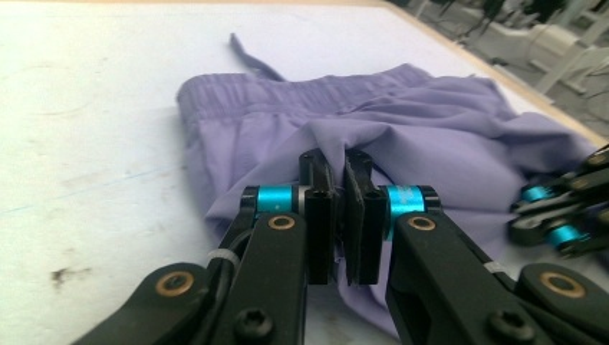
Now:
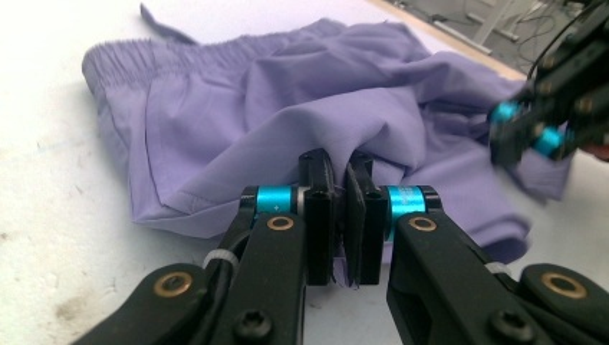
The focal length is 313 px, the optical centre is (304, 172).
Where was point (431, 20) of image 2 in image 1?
[491, 63]
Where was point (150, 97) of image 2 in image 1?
[240, 135]
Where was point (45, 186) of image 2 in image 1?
[130, 217]
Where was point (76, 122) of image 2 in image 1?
[164, 151]
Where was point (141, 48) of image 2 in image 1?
[235, 82]
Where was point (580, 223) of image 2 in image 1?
out of view
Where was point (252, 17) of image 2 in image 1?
[333, 55]
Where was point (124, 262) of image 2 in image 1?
hidden
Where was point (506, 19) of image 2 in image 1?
[573, 71]
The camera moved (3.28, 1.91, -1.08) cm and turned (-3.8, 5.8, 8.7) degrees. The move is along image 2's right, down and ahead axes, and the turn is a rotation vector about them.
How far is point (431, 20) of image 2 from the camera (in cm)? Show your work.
Match in image 1: (491, 63)
Lens distortion: small
With the camera's turn undone = (491, 63) rotated by (3.8, -5.8, -8.7) degrees = (436, 21)
Shift in x = 436 - 431 = 5 px, too small to triangulate
Depth ≈ 244.2 cm
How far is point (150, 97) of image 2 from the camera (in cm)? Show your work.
Match in image 1: (240, 135)
Lens distortion: small
With the camera's turn undone = (240, 135) rotated by (3.8, -5.8, -8.7) degrees = (199, 125)
Shift in x = 199 - 150 = 49 px
Pixels from centre = 199 - 304 = -105 px
Depth = (focal length × move right - pixels from centre × move ahead) / shift = (313 × 3.28 - (-105) × (-1.08)) / 49 = (1026.64 - 113.4) / 49 = 913.24 / 49 = 18.6 cm
